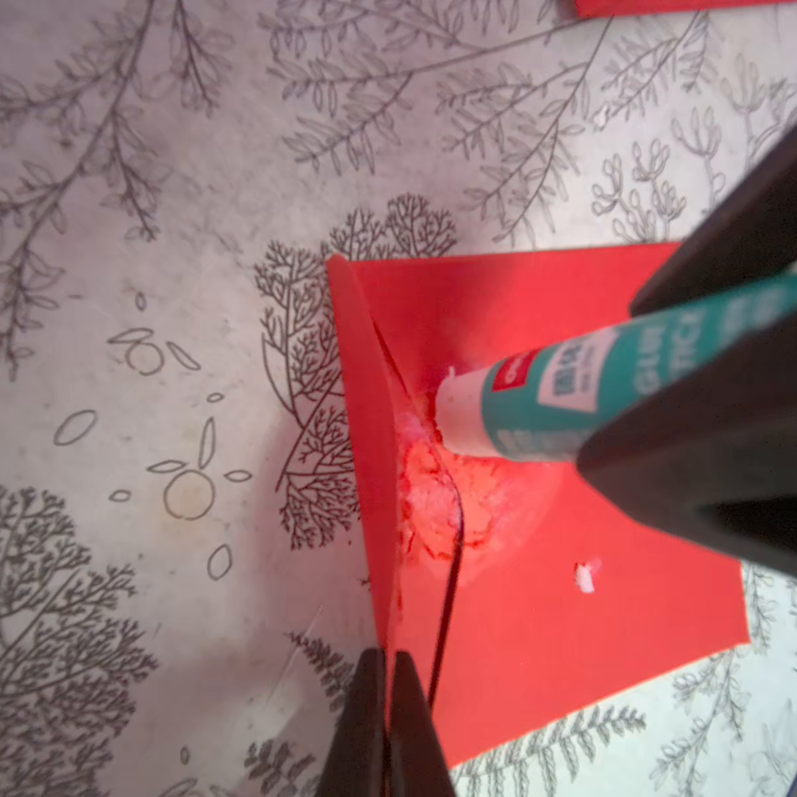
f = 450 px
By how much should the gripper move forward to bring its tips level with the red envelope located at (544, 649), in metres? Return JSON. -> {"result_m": 0.010}
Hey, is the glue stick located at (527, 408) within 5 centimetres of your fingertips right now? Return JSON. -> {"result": false}
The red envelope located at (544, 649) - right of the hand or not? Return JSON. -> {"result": true}
